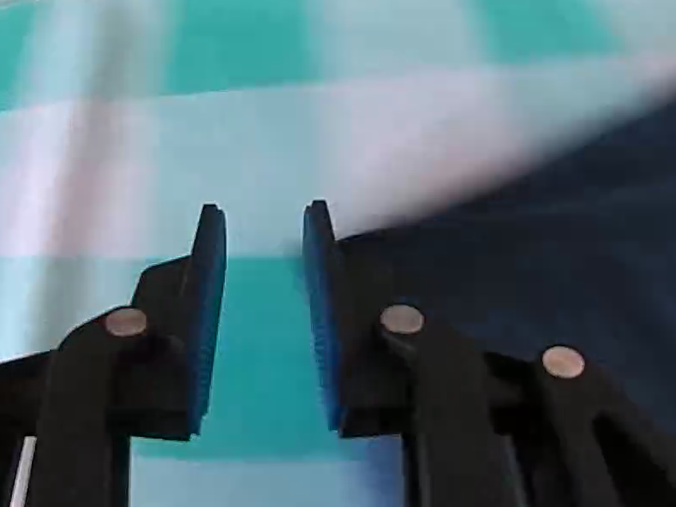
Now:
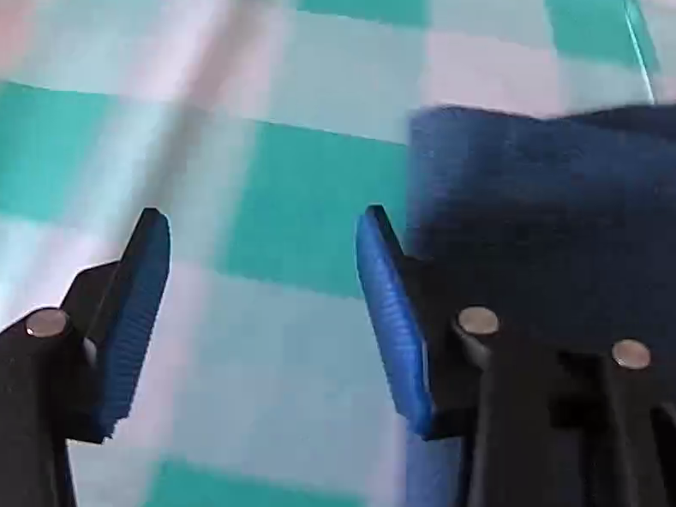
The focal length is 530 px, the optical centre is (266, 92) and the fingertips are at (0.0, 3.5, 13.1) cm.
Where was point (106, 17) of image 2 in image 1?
out of view
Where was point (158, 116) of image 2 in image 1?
[33, 272]
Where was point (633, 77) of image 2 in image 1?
[587, 69]
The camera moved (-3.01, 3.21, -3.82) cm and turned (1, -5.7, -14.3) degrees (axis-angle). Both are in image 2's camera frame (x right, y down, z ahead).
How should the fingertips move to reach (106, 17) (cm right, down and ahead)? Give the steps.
In image 1: out of view, so can't triangulate
Depth: about 22.5 cm
Right of the camera: about -7.0 cm
Down from the camera: about -3.3 cm
Offset = (right, down, depth) - fingertips = (-7.0, -3.3, 22.5) - (0.0, 3.5, 13.1) = (-7.0, -6.8, 9.4) cm
Between the fingers? no
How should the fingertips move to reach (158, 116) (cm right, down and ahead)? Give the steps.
In image 1: (33, 272)
Lens distortion: too large to triangulate
Depth: about 18.9 cm
Right of the camera = (x - centre x) * depth / focal length = (158 - 266) * 18.9 / 530 = -3.9 cm
Down from the camera = (y - centre y) * depth / focal length = (116 - 92) * 18.9 / 530 = 0.9 cm
Offset = (right, down, depth) - fingertips = (-3.9, 0.9, 18.9) - (0.0, 3.5, 13.1) = (-3.9, -2.6, 5.8) cm
Between the fingers? no
